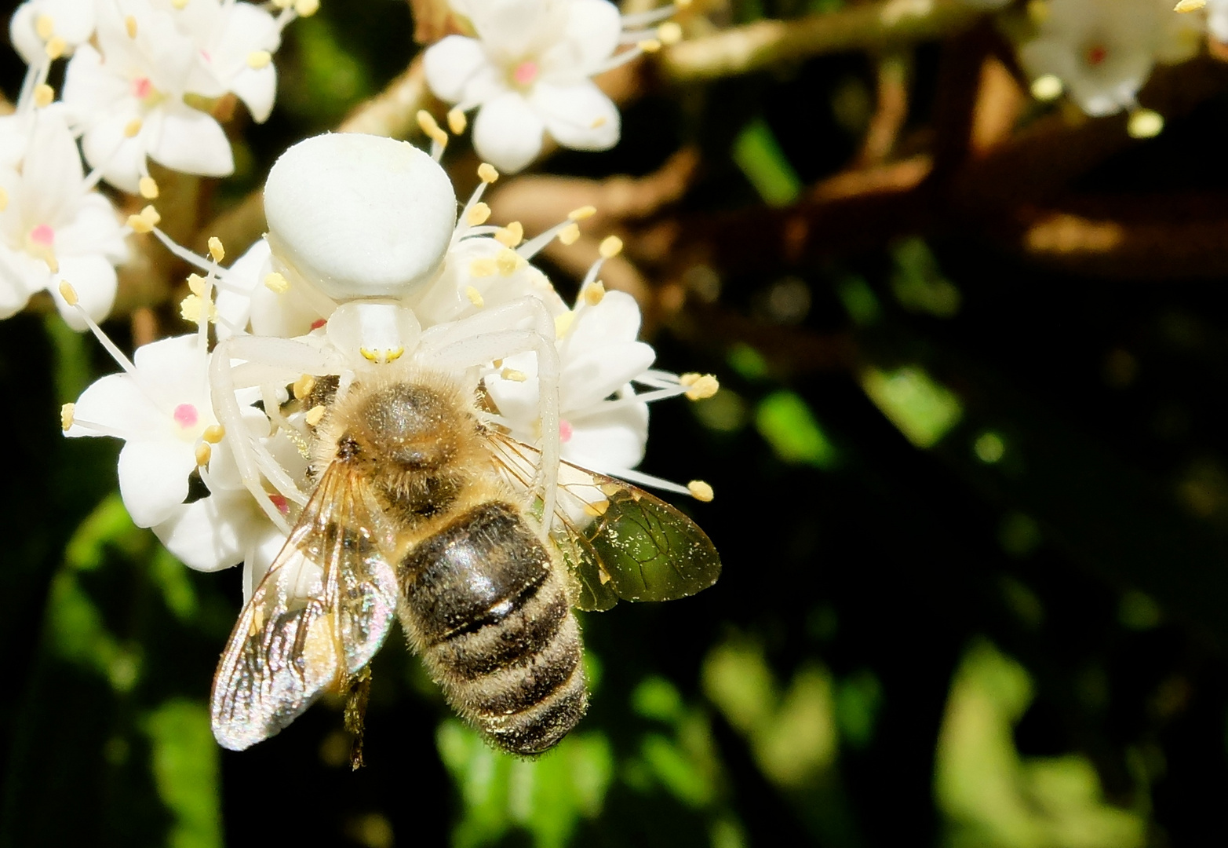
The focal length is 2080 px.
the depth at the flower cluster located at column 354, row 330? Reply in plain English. About 0.064 m from the camera.
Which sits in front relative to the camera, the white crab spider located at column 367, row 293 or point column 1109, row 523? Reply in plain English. I'd say the white crab spider located at column 367, row 293.
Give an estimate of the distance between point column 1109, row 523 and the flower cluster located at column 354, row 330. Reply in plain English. ~0.035 m
